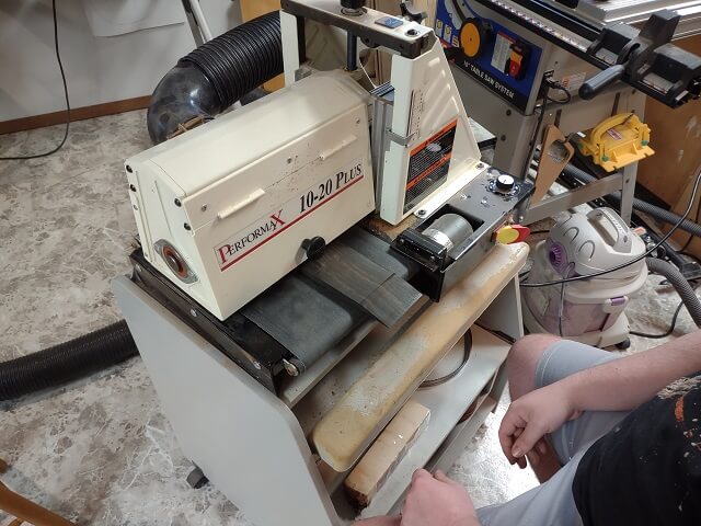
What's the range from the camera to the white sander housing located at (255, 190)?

The camera is separated from the white sander housing located at (255, 190) by 30.0 inches.

